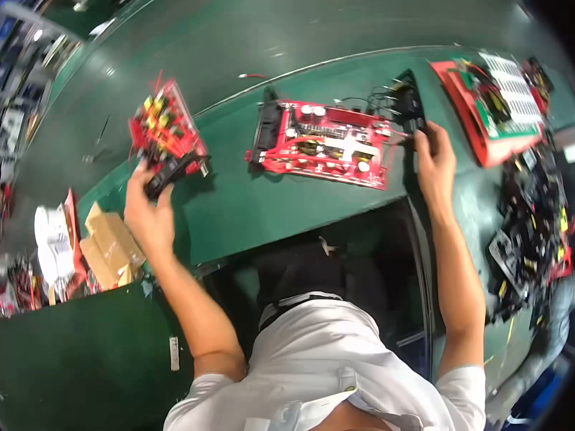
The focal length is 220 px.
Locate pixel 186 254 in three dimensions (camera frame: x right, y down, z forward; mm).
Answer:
(-197, 77, 398)

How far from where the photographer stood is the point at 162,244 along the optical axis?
0.891ft

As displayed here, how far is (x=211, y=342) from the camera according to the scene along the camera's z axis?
310 mm

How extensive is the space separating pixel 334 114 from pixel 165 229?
0.342m

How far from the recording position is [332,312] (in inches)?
16.10

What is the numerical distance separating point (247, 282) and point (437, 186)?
92.0 centimetres

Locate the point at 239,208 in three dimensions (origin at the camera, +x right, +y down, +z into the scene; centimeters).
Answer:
(-8.3, -1.2, 37.4)

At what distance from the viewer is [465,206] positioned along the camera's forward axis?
0.314m

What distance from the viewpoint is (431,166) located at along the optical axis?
0.267 meters

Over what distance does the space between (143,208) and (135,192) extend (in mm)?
26

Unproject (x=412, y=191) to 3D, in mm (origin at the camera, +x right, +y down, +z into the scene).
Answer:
(215, -42, 333)

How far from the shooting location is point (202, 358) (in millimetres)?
298

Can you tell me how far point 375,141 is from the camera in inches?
13.19

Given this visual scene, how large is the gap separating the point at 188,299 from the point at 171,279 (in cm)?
4.2

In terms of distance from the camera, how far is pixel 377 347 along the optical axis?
28.6cm

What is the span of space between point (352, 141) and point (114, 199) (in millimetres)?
529

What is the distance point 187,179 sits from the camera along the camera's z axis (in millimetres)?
389

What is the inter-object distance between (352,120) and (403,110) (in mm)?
99
